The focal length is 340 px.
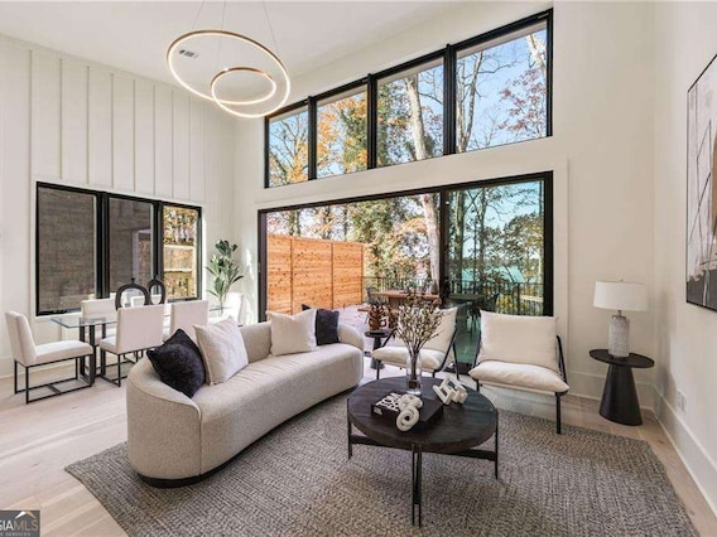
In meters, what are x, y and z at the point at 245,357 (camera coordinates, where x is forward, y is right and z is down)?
(3.06, -1.00, 0.79)

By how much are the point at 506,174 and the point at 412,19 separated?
2280 millimetres

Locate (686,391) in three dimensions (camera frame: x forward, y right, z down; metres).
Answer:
(2.36, 2.29, 0.86)

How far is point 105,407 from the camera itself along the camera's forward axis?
328 centimetres

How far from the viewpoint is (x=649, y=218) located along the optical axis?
3022 millimetres

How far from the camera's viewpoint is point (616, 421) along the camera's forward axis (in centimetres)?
281

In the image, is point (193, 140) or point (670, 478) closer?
point (670, 478)

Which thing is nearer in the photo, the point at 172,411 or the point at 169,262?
the point at 172,411

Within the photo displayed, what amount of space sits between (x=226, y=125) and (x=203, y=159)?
866 mm

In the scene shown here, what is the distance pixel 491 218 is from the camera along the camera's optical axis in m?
3.83

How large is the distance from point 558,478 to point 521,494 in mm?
330

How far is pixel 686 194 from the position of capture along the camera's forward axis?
7.69ft

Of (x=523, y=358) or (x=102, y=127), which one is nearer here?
(x=523, y=358)

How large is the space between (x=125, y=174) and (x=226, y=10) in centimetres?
273

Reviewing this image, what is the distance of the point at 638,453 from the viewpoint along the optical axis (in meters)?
2.37

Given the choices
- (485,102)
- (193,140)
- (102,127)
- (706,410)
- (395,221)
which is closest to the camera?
(706,410)

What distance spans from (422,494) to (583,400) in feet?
7.30

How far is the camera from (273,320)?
3510mm

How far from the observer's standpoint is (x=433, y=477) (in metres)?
2.14

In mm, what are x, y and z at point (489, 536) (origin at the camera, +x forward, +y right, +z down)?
(1673, 643, 1316)

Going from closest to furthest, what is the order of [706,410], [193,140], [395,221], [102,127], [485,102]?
[706,410], [485,102], [102,127], [193,140], [395,221]

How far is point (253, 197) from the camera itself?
20.3 feet

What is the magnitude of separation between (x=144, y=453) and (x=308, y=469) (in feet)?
3.28
